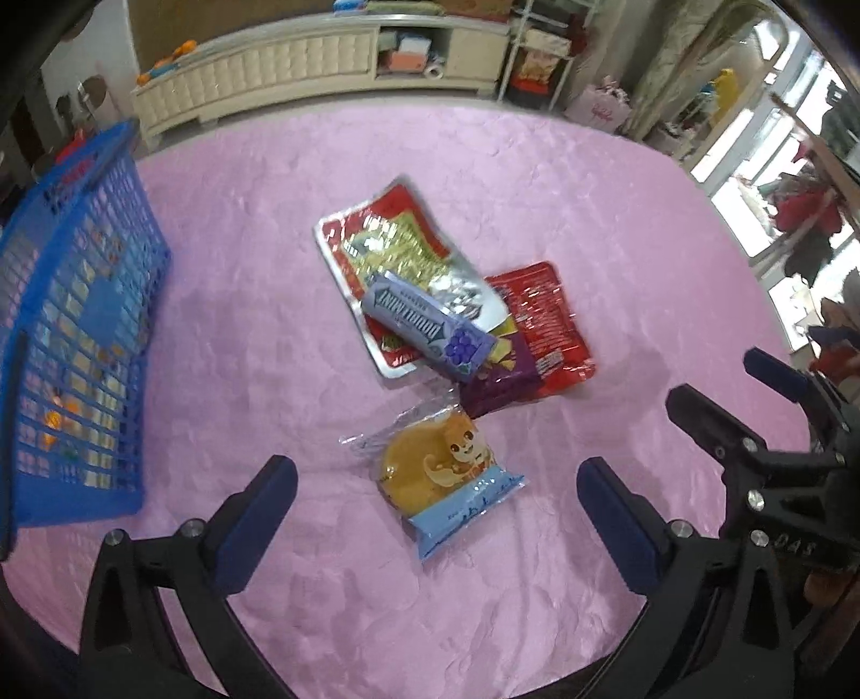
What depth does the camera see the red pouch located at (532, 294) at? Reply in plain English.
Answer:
216 millimeters.
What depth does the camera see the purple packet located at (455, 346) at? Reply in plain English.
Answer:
175 millimeters.
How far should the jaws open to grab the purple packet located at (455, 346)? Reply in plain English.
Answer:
Looks like 28 millimeters.
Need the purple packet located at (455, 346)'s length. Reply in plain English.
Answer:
About 77 millimeters, I think.
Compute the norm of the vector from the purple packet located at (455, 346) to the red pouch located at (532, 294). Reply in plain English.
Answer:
The distance is about 79 millimeters.
